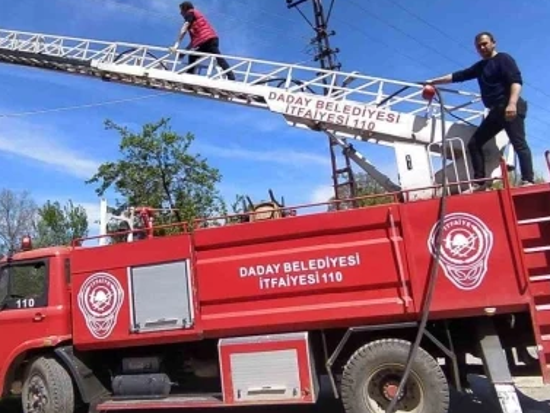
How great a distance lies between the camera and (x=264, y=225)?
21.1 feet

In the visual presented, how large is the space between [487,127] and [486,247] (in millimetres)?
1626

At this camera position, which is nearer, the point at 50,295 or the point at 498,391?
the point at 498,391

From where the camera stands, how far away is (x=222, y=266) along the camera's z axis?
6.55 m

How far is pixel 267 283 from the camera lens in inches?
250

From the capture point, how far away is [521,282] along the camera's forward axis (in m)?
5.68

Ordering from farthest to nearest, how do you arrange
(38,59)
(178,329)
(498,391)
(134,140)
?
(134,140)
(38,59)
(178,329)
(498,391)

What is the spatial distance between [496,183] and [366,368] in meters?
2.60

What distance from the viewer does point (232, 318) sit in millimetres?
6430

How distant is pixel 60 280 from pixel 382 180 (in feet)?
15.3

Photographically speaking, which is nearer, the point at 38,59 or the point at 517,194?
the point at 517,194

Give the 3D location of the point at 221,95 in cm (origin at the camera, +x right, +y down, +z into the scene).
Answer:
(-93, -190, 952)

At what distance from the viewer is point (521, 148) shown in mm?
6274

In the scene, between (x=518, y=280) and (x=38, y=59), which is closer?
(x=518, y=280)

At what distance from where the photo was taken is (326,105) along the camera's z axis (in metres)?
8.11

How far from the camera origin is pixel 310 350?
6137mm

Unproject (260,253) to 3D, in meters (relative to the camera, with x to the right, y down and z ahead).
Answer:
(-0.17, 0.53, 6.42)

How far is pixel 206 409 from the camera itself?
8.06 m

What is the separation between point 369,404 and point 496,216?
231cm

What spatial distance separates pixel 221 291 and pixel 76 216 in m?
22.9

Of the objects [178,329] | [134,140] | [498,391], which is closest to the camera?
[498,391]

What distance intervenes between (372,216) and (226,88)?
4093mm

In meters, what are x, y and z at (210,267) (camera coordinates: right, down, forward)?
(-0.76, 0.72, 6.59)
